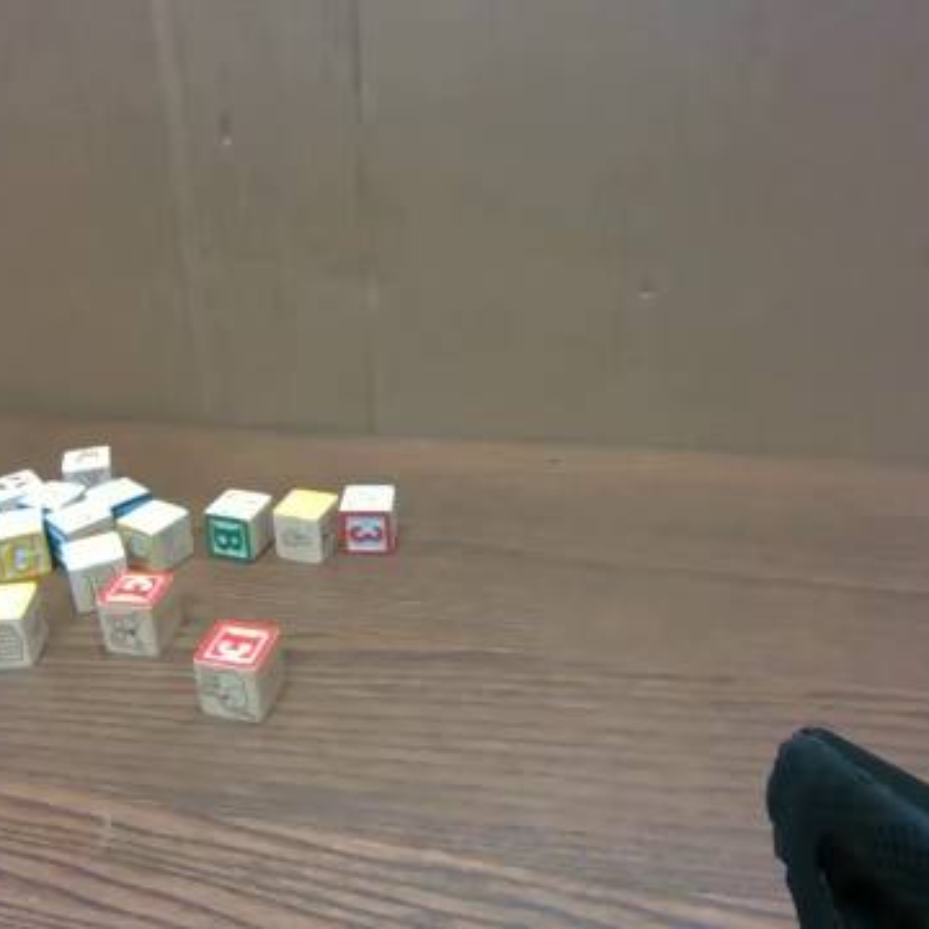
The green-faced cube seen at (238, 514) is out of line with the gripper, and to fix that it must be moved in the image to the right.
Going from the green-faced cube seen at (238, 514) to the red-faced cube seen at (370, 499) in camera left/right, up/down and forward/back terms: 76 millimetres to the right, 9 millimetres up and 4 millimetres forward.
